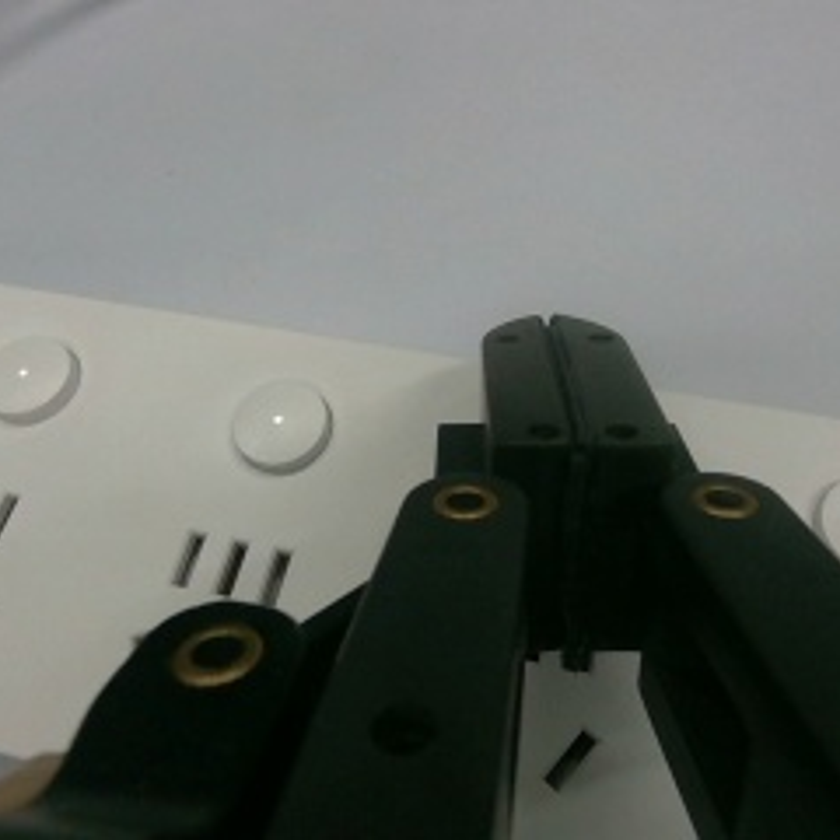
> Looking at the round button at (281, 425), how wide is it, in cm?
1.5
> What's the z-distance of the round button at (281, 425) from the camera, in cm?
11.2
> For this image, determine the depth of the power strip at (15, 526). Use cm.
10.8
